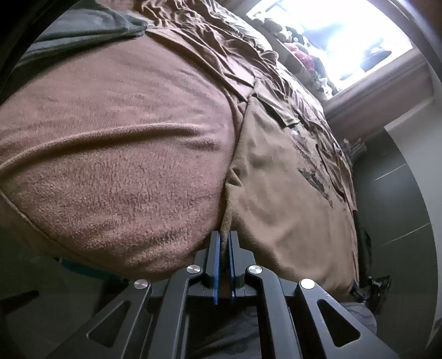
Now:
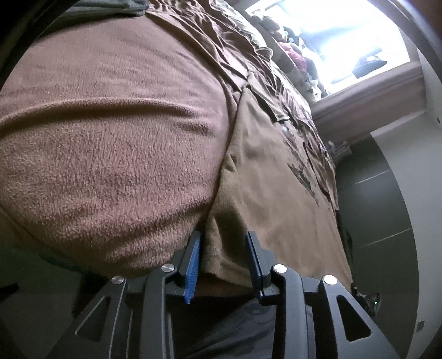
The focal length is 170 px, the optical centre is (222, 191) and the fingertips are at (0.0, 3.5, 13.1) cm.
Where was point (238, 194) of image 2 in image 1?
[243, 204]
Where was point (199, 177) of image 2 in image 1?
[206, 191]
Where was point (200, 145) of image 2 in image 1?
[206, 161]
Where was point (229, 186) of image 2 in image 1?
[234, 197]
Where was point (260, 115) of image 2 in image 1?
[267, 122]
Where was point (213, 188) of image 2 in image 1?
[218, 200]
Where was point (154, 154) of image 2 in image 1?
[164, 174]
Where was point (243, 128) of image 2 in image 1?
[248, 139]
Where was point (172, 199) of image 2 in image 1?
[181, 214]
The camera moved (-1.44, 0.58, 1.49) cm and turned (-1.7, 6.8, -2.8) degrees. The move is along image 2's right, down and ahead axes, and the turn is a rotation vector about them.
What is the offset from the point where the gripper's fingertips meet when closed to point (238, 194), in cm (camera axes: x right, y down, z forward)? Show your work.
In image 1: (243, 204)
Lens distortion: small
Without the rotation = (243, 204) rotated by (1.7, -6.8, 2.8) degrees = (222, 199)
Shift in x = 222 − 238 = -16 px
Pixels from centre = 222 − 222 = 0 px
Depth = (focal length × move right − pixels from centre × move ahead) ÷ shift = (170 × (-1.44) − 0 × 1.49) ÷ (-16) = (-244.8 − 0) ÷ (-16) = -244.8 ÷ (-16) = 15.3 cm
Right of the camera = (x − centre x) × depth ÷ focal length = (238 − 222) × 15.3 ÷ 170 = 1.4 cm
Down from the camera = (y − centre y) × depth ÷ focal length = (194 − 191) × 15.3 ÷ 170 = 0.3 cm
Offset = (right, down, depth) − fingertips = (1.4, 0.3, 15.3) − (0.0, 3.5, 13.1) = (1.4, -3.2, 2.2) cm
Would closing now pinch that exact spot? no
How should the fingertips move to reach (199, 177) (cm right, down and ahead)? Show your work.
In image 1: (206, 191)
Lens distortion: small
Without the rotation = (206, 191) rotated by (1.7, -6.8, 2.8) degrees = (185, 185)
Shift in x = 185 − 199 = -14 px
Pixels from centre = 185 − 222 = -37 px
Depth = (focal length × move right − pixels from centre × move ahead) ÷ shift = (170 × (-1.44) − (-37) × 1.49) ÷ (-14) = (-244.8 − (-55.13)) ÷ (-14) = -189.67 ÷ (-14) = 13.5 cm
Right of the camera = (x − centre x) × depth ÷ focal length = (199 − 222) × 13.5 ÷ 170 = -1.8 cm
Down from the camera = (y − centre y) × depth ÷ focal length = (177 − 191) × 13.5 ÷ 170 = -1.1 cm
Offset = (right, down, depth) − fingertips = (-1.8, -1.1, 13.5) − (0.0, 3.5, 13.1) = (-1.8, -4.6, 0.4) cm
Would closing now pinch that exact spot? no
